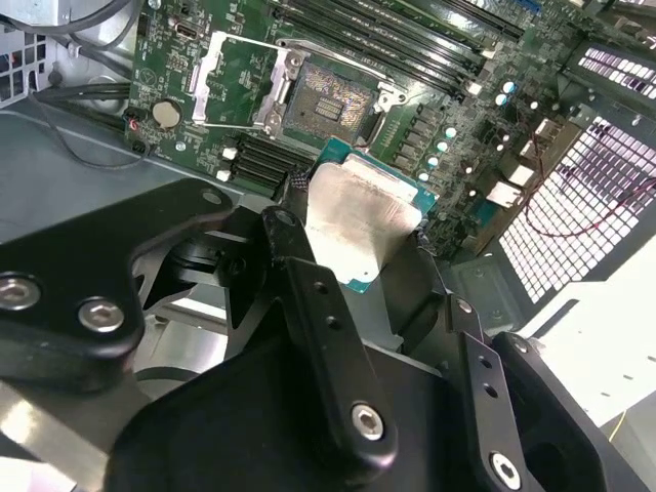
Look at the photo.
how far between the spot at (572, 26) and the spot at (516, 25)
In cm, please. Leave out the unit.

3.7

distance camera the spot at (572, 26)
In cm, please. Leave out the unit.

26.8

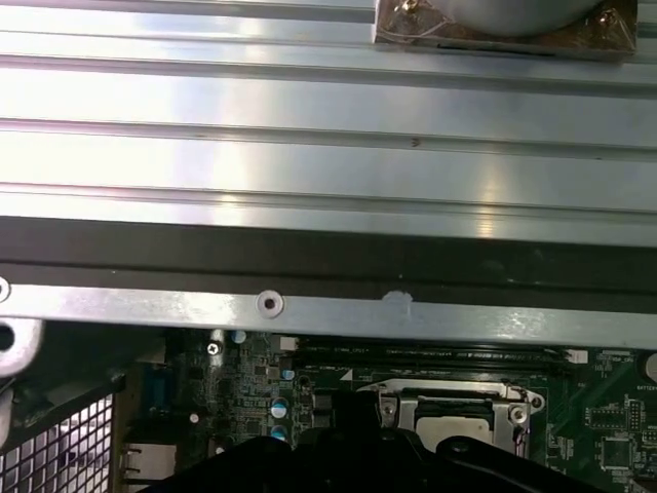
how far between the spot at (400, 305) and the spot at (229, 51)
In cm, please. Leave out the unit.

23.4

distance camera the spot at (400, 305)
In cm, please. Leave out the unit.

7.3

